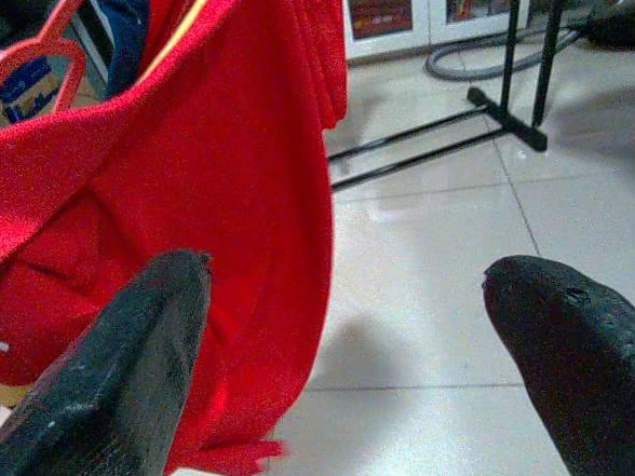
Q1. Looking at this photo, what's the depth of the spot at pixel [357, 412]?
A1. Around 0.785 m.

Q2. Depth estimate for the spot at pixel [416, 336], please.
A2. Around 0.855 m.

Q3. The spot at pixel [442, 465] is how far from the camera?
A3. Around 0.693 m.

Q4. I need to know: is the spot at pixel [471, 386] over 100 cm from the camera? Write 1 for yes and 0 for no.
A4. 0

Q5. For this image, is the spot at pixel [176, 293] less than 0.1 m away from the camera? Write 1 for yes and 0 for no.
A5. 1

